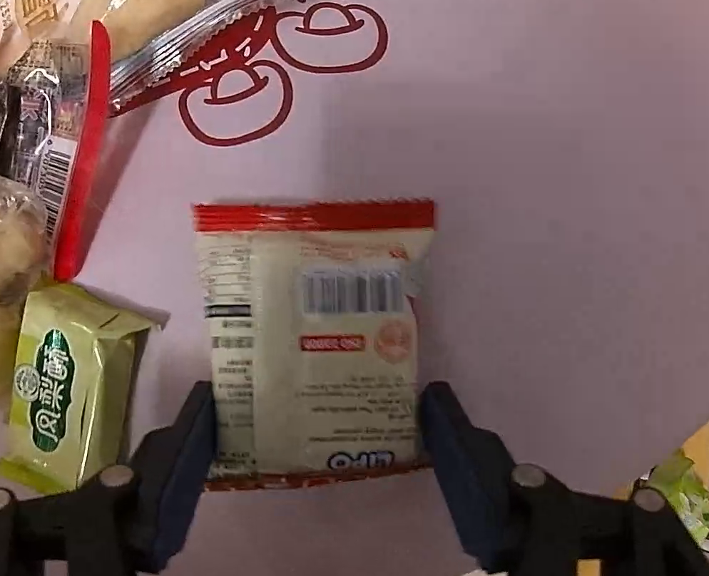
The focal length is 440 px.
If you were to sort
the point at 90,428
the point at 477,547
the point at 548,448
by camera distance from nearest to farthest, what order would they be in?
the point at 477,547, the point at 90,428, the point at 548,448

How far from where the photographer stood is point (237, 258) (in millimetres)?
112

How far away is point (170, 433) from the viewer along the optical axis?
0.285 ft

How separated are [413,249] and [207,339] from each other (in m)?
0.066

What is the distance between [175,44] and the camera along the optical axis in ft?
0.398

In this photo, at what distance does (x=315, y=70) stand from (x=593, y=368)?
5.58 inches

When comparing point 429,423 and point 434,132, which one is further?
point 434,132

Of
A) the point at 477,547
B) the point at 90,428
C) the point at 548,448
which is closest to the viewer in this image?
the point at 477,547

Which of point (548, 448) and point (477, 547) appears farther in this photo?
point (548, 448)

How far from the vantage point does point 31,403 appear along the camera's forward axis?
0.336 feet

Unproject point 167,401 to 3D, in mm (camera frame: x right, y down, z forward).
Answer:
(-57, 35, 122)

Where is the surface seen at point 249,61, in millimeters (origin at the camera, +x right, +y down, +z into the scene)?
(-37, -81, 138)

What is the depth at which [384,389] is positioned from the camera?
4.18 inches

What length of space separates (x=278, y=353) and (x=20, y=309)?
0.085 meters

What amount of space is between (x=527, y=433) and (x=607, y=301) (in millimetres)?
54

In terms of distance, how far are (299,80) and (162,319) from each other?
0.093 meters

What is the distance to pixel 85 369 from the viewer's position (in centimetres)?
10.5

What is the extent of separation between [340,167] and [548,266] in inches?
3.02

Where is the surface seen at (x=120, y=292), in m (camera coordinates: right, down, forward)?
(-0.074, 0.002, 0.124)

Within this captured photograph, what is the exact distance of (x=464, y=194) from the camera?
5.41 inches

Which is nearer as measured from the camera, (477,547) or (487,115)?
(477,547)

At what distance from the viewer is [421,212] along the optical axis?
11.7cm

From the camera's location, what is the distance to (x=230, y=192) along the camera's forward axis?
5.17 inches
